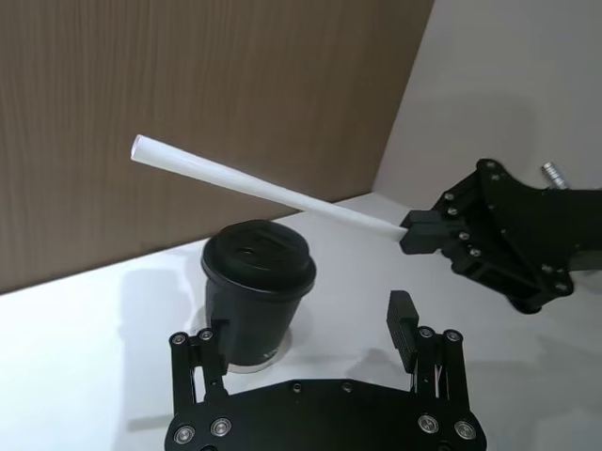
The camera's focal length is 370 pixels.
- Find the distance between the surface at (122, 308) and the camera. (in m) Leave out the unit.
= 0.343
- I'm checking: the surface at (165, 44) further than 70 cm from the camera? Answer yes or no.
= no
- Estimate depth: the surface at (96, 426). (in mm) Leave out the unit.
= 243
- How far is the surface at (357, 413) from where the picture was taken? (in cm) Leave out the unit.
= 12.1
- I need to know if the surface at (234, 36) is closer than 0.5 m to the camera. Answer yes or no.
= yes
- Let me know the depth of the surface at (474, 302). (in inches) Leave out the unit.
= 19.6
